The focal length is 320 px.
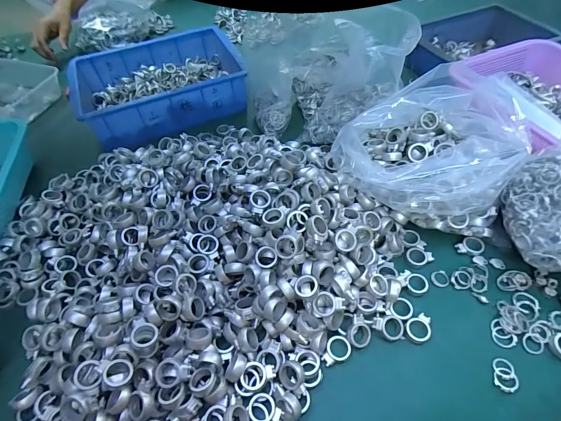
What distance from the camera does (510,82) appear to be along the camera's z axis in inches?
21.40

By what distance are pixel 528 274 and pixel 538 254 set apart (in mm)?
48

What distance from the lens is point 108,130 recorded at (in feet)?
1.725

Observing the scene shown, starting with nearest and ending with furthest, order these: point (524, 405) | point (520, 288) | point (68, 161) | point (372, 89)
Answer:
point (524, 405) → point (520, 288) → point (372, 89) → point (68, 161)

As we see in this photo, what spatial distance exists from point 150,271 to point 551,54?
73.5 centimetres

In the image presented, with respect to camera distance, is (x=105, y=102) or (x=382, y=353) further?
(x=105, y=102)

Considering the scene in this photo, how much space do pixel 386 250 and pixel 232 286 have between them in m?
0.199

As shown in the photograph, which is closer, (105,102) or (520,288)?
(520,288)

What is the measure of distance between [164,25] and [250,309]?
2.517ft

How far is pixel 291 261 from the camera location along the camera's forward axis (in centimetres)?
35.5

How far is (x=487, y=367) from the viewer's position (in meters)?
0.334

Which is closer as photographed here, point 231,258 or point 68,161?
point 231,258

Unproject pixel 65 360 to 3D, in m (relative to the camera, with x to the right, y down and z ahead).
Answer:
(-0.233, 0.163, 0.349)

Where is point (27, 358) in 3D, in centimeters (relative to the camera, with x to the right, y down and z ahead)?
(-26.9, 15.7, 34.3)

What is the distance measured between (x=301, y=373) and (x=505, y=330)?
229 millimetres

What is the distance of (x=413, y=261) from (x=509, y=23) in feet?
2.108

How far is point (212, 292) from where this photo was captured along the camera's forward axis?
36.0 centimetres

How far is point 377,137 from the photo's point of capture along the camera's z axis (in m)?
0.465

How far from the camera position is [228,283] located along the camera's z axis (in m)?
0.377

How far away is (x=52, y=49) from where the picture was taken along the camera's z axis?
2.299 feet

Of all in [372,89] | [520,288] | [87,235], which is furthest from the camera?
[372,89]

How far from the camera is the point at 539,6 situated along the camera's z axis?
866 mm

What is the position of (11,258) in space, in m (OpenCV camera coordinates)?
(-0.353, 0.063, 0.423)
